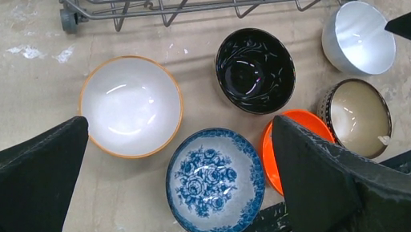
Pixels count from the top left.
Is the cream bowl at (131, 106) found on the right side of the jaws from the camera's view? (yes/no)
no
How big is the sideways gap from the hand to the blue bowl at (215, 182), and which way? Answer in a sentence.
The arm's lateral step to align the jaws with the blue bowl at (215, 182) is 3.3 cm right.
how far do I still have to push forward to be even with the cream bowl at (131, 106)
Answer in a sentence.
Ignoring sideways offset, the cream bowl at (131, 106) is ahead of the fingertips along the gripper's axis by 13.9 cm.
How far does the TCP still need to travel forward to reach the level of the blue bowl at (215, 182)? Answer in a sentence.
The axial distance from the jaws to the blue bowl at (215, 182) is 7.8 cm.
